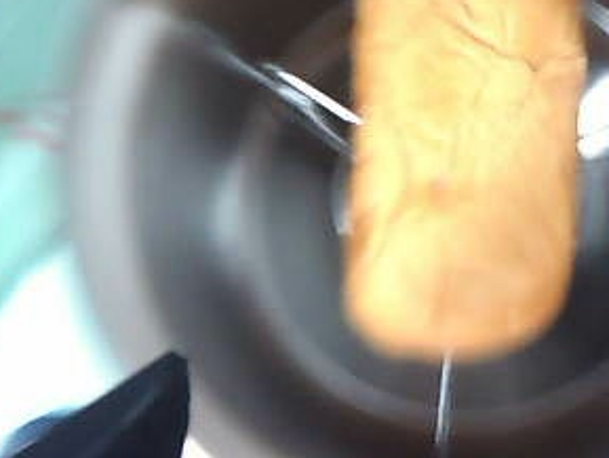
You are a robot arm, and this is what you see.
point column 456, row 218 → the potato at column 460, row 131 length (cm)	1.6
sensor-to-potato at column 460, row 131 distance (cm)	17.0
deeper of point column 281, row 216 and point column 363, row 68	point column 281, row 216
